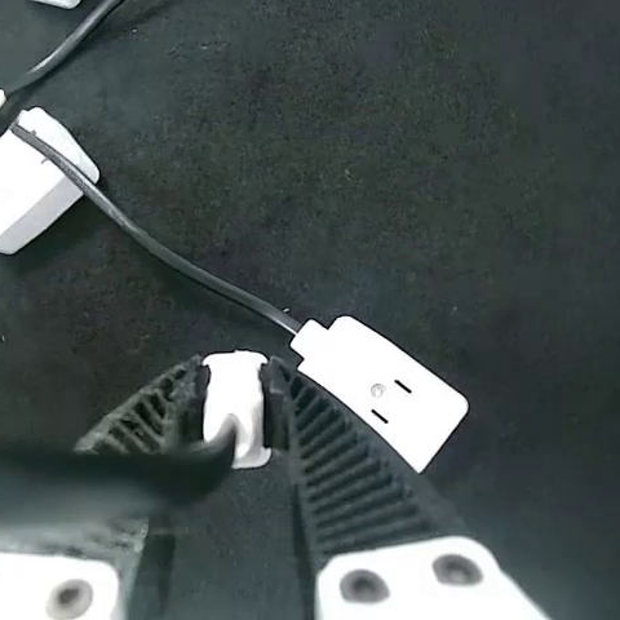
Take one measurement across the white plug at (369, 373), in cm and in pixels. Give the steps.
Real span ~ 5.6 cm
Edge pixels: (309, 322), (446, 439)
Span in pixels = sqrt((446 - 309)**2 + (439 - 322)**2) = 180 px
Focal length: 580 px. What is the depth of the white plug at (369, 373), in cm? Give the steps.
Depth = focal length * real span / span in pixels = 580 * 5.6 / 180 = 18.0 cm
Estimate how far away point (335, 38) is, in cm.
23.1
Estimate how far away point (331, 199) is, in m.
0.218
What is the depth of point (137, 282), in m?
0.221
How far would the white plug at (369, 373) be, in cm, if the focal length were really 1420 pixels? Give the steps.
Depth = focal length * real span / span in pixels = 1420 * 5.6 / 180 = 44.2 cm
